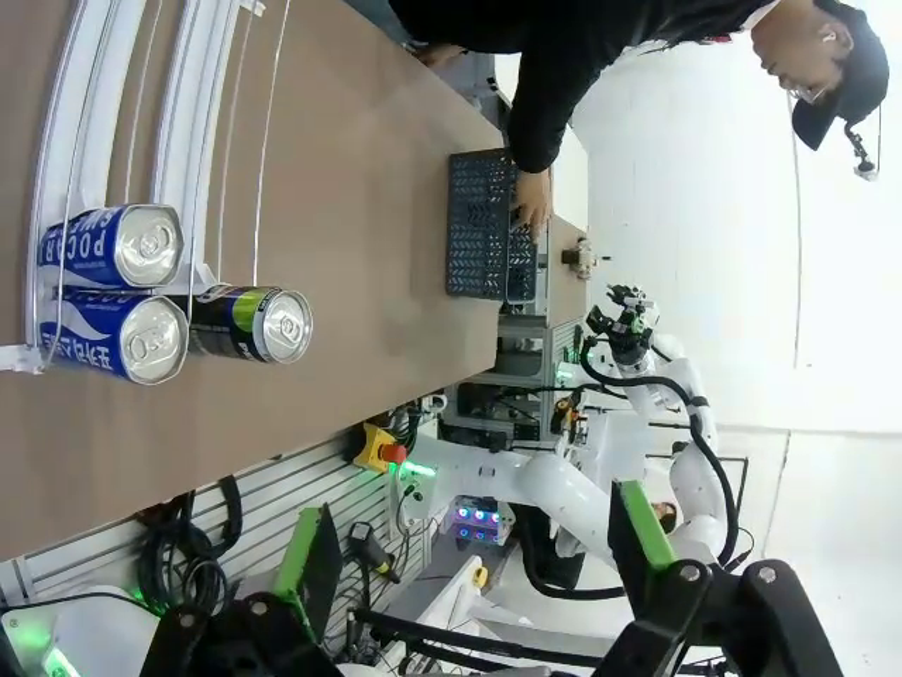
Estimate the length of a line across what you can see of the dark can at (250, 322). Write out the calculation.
Physical span: about 5.3 cm
Edges: (248, 359), (253, 287)
Apparent span = sqrt((253 - 248)^2 + (359 - 287)^2) = 72 px
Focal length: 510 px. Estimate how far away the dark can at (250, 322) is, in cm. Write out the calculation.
Depth = focal length * physical span / apparent span = 510 * 5.3 / 72 = 37.5 cm
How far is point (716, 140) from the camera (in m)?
4.047
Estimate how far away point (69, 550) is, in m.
0.416
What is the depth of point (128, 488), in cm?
38.0
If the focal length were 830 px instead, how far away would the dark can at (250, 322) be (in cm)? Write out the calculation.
Depth = focal length * physical span / apparent span = 830 * 5.3 / 72 = 61.1 cm
